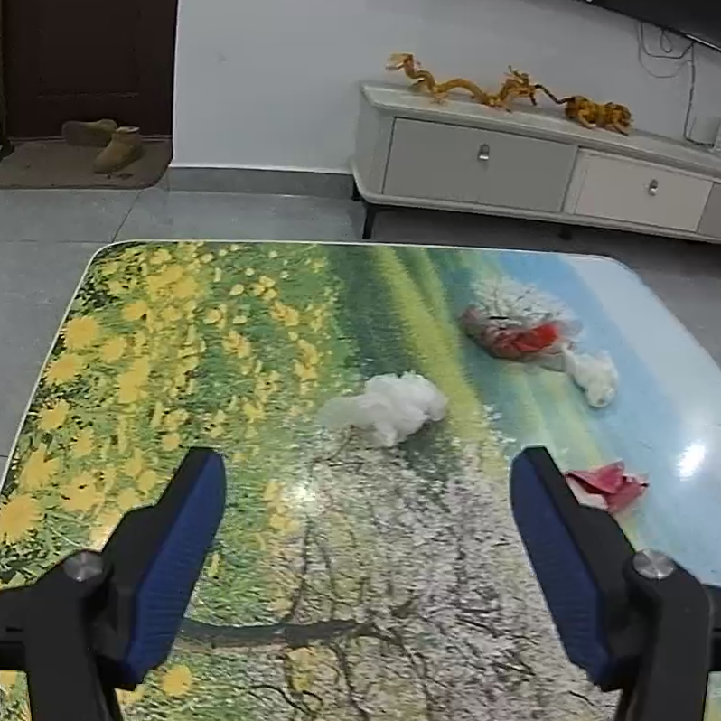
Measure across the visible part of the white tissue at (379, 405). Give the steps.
Physical size ≈ 4.1 cm
Opposite edges: (367, 382), (399, 441)
Size in the image = √((399 − 367)² + (441 − 382)²) = 67 px
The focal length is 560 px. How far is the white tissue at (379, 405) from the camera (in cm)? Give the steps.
Distance = focal length × physical size / size in the image = 560 × 4.1 / 67 = 34.3 cm
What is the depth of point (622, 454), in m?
0.35
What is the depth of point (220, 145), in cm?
172.9
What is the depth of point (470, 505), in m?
0.31
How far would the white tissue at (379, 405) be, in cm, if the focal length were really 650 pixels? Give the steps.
Distance = focal length × physical size / size in the image = 650 × 4.1 / 67 = 39.8 cm
